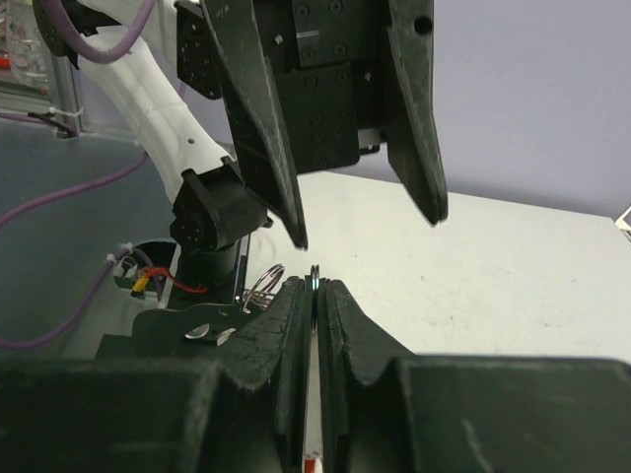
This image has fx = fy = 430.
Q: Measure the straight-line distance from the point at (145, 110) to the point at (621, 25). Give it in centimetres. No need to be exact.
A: 66 cm
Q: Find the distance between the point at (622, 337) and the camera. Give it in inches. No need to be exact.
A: 24 in, roughly.
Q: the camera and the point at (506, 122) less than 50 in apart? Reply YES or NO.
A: YES
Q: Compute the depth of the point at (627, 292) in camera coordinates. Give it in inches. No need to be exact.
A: About 27 in.
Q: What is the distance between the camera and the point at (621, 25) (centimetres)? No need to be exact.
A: 60 cm from the camera.
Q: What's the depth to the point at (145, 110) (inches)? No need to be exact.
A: I'd say 17 in.
